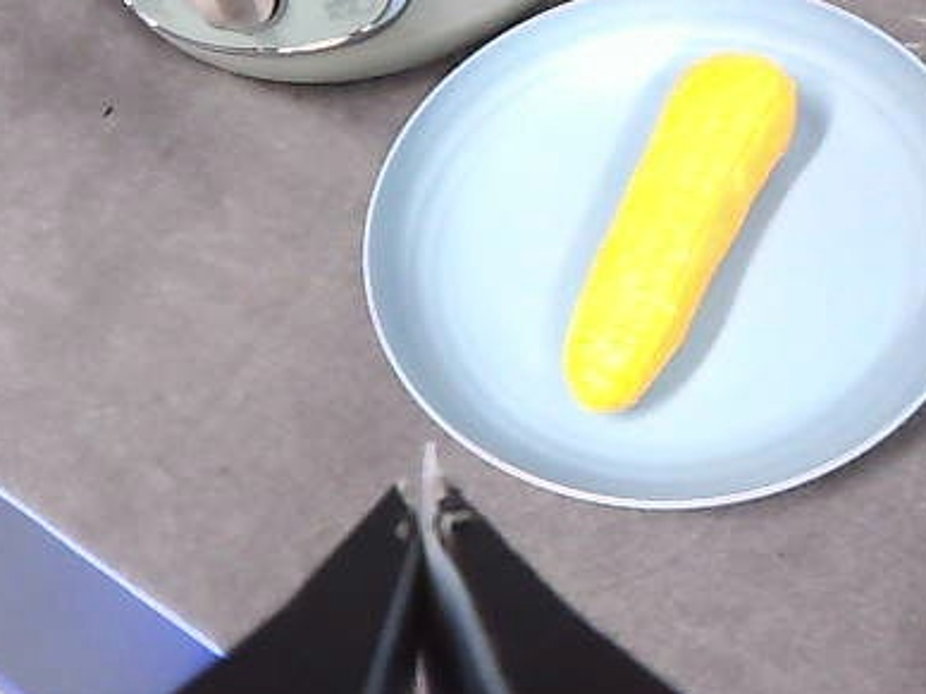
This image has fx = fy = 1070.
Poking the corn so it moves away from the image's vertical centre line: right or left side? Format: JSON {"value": "left"}
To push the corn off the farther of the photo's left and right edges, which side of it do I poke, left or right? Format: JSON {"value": "right"}
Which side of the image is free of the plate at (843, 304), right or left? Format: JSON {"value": "left"}
